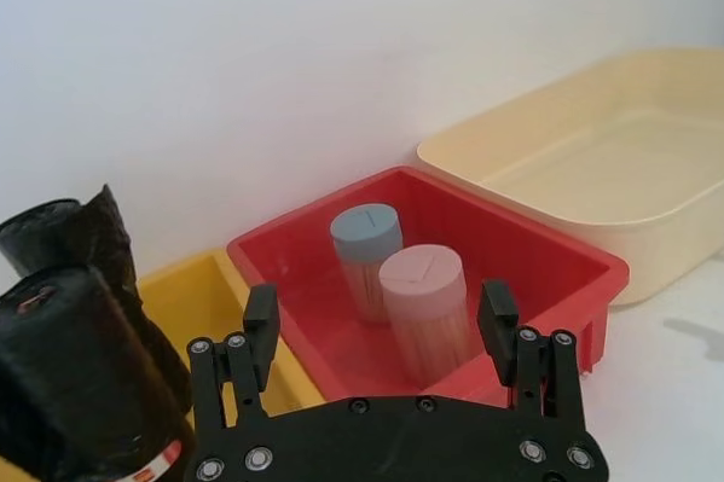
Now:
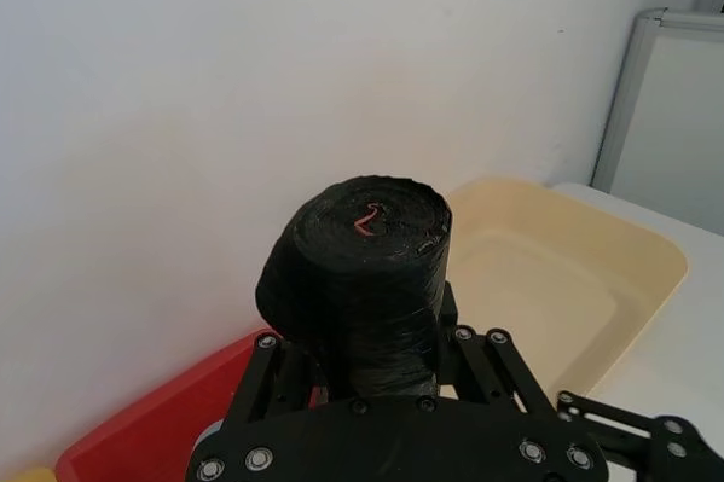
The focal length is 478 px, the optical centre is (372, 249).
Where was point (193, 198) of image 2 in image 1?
[330, 32]
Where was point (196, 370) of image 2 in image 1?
[335, 196]
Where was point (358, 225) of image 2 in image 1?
moved
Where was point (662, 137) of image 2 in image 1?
out of view
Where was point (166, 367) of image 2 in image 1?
[311, 196]
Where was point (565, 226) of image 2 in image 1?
[722, 88]
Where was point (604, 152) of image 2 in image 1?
out of view
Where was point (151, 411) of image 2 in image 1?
[299, 220]
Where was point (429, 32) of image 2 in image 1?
out of view
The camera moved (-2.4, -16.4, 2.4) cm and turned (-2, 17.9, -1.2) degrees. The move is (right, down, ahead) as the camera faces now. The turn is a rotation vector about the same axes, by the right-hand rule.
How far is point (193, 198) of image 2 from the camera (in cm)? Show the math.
Same point in image 1: (330, 32)
Lens distortion: small
With the camera's turn undone = (330, 32) rotated by (2, -17.9, 1.2) degrees = (173, -10)
Shift in y = -10 - 198 = -208 px
Pixels from centre = -10 - 249 = -259 px
Depth = (focal length · move down - pixels from centre · move ahead) / shift = (478 · (-16.4) - (-259) · 2.4) / (-208) = (-7839.2 - (-621.6)) / (-208) = -7217.6 / (-208) = 34.7 cm
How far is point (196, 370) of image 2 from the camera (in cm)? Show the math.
Same point in image 1: (335, 196)
Lens distortion: small
With the camera's turn undone = (335, 196) rotated by (2, -17.9, 1.2) degrees = (177, 172)
Shift in y = 172 - 370 = -198 px
Pixels from centre = 172 - 249 = -77 px
Depth = (focal length · move down - pixels from centre · move ahead) / shift = (478 · (-16.4) - (-77) · 2.4) / (-198) = (-7839.2 - (-184.8)) / (-198) = -7654.4 / (-198) = 38.7 cm
